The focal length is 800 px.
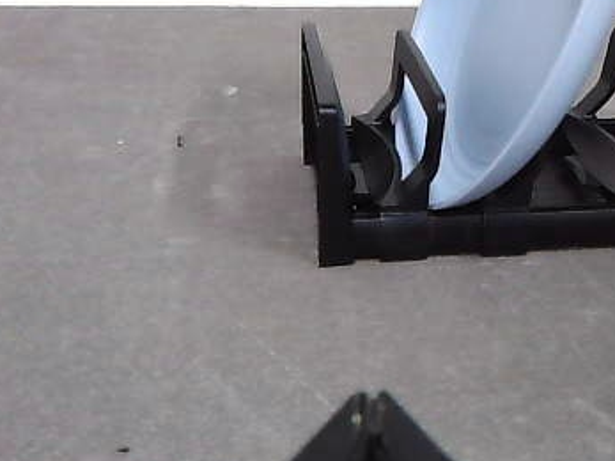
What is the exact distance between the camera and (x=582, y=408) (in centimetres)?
29.5

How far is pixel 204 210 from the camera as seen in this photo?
421 millimetres

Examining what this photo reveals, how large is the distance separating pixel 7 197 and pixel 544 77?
0.278 meters

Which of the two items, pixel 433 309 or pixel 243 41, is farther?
pixel 243 41

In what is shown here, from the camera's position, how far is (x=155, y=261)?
381 mm

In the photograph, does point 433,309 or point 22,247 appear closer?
point 433,309

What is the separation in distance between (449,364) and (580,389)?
0.169 feet

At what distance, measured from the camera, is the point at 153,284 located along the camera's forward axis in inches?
14.38

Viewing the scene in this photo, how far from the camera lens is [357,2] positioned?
736 millimetres

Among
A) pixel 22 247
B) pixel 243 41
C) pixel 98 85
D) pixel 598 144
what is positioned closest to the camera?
pixel 22 247

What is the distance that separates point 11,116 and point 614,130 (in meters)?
0.367

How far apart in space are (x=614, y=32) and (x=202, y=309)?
0.904 ft

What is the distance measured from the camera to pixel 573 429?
0.285 meters

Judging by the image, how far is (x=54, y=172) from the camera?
0.455m

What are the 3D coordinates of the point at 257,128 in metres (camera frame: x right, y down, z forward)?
(-0.030, -0.063, 0.505)

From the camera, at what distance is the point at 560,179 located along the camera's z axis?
1.425 ft

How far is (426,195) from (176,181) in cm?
14.6

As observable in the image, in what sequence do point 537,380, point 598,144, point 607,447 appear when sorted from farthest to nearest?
point 598,144, point 537,380, point 607,447

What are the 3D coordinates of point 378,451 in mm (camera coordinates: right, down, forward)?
(9, 29, 106)

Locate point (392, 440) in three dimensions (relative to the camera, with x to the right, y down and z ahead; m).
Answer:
(0.012, 0.029, 0.108)

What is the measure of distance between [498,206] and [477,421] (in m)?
0.125

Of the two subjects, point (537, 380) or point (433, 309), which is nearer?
point (537, 380)

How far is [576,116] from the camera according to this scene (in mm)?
459
